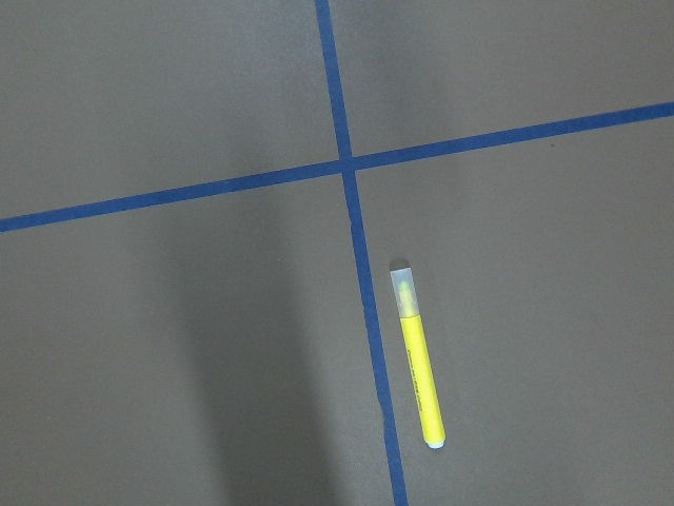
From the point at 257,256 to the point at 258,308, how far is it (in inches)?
1.57

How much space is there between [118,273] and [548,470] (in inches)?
14.24

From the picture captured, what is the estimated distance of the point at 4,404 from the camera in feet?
1.272

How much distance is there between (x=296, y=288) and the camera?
373mm

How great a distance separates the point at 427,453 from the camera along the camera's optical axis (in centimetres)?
36.9

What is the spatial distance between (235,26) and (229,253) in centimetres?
17.4

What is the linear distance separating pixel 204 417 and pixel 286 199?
18.1 cm

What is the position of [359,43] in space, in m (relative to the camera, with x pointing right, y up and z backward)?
(0.017, 0.157, -0.368)

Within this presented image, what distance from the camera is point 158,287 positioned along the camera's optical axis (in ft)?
1.246

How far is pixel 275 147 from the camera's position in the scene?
14.68 inches

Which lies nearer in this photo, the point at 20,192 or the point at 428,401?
the point at 428,401

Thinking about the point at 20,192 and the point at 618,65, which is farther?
the point at 20,192

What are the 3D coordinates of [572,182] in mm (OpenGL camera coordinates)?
(175, 51, -361)

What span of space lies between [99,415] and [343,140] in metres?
0.289

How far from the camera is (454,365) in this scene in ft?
1.205

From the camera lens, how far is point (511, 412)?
365mm

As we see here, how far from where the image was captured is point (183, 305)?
0.379m

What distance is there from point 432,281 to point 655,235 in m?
0.167

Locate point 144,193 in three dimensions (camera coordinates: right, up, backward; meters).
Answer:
(-0.150, 0.045, -0.379)

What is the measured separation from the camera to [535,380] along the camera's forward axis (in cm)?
36.4
